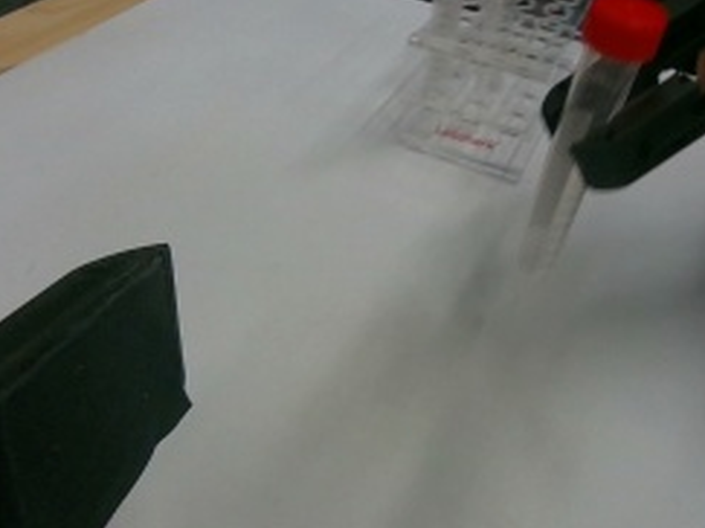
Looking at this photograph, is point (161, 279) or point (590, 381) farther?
point (590, 381)

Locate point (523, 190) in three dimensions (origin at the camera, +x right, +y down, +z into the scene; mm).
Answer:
(102, -44, 366)

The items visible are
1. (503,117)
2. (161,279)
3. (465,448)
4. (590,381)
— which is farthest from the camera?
(503,117)

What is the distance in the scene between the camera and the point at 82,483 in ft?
0.238

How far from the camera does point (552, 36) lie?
0.364 meters

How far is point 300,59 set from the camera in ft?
1.510

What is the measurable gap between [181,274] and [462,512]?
0.171m

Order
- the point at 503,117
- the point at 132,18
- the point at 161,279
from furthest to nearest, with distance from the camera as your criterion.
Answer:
1. the point at 132,18
2. the point at 503,117
3. the point at 161,279

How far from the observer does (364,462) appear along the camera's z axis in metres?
0.247

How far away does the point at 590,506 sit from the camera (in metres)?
0.234

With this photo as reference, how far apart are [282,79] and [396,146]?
0.343 feet

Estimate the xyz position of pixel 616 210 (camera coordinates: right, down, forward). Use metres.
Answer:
(0.155, -0.032, 0.355)

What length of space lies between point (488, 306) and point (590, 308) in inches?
2.02

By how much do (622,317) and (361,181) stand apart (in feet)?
0.534

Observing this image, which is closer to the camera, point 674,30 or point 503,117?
point 674,30

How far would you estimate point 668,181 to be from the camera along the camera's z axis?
0.374 meters

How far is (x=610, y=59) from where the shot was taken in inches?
6.48

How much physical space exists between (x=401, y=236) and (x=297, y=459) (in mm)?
135

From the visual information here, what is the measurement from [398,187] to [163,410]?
0.947ft

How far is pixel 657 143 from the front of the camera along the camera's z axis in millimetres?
176

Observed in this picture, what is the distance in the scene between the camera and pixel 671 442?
0.251 meters

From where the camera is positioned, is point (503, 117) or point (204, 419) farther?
point (503, 117)

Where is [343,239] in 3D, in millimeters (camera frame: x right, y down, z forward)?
(-4, -13, 333)
